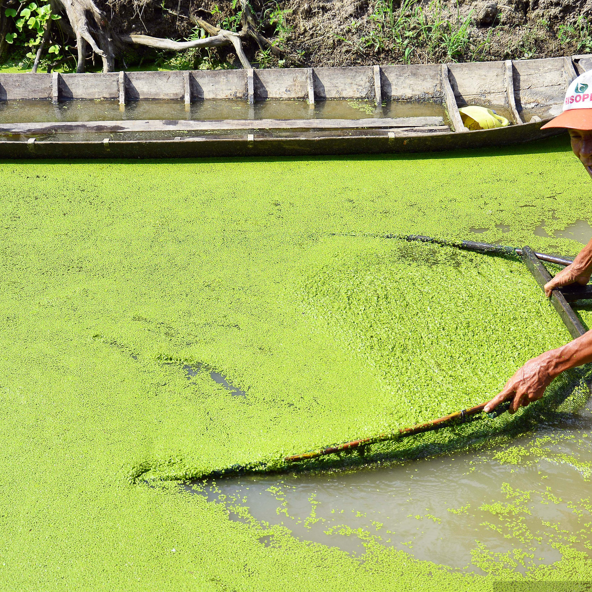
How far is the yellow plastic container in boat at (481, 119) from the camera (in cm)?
471.1
